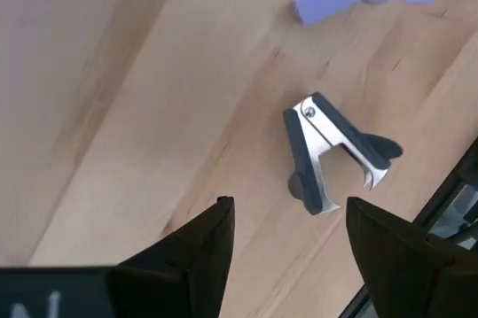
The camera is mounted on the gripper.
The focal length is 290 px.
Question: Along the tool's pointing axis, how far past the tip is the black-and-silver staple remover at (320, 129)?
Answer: 0.036 m

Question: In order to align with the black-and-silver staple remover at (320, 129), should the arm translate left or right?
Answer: right

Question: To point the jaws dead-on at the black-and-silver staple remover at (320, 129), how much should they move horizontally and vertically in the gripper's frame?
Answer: right by 0.015 m, then up by 0.024 m

